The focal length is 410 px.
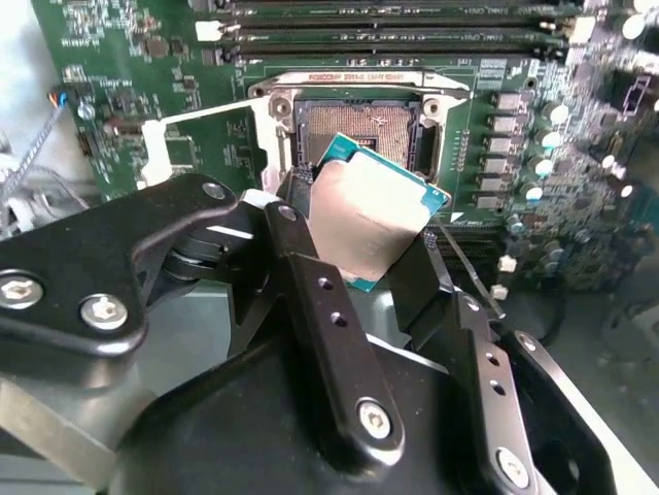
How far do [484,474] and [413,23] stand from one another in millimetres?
169

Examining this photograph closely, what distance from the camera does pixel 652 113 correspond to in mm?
189

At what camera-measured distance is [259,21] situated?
17.2 centimetres

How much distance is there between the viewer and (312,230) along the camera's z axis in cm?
14.9

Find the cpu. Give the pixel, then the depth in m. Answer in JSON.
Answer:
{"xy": [371, 211], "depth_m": 0.144}

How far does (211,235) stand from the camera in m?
0.100

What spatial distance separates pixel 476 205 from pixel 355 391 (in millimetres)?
172

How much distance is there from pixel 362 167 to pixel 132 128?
4.82 inches

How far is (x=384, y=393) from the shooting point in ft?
0.221

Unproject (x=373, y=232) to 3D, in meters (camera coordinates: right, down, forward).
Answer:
(0.016, -0.005, 0.149)

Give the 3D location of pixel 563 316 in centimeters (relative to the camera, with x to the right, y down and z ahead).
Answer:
(13.8, 4.2, 23.7)

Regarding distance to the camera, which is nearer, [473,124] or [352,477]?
[352,477]

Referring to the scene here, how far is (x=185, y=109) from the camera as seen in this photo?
0.199 m

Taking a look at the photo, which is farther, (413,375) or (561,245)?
(561,245)

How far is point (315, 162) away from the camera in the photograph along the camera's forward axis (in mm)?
206

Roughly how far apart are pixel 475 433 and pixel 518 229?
0.565 feet

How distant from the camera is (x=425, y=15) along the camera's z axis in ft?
0.556

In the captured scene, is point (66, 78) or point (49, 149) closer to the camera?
point (66, 78)
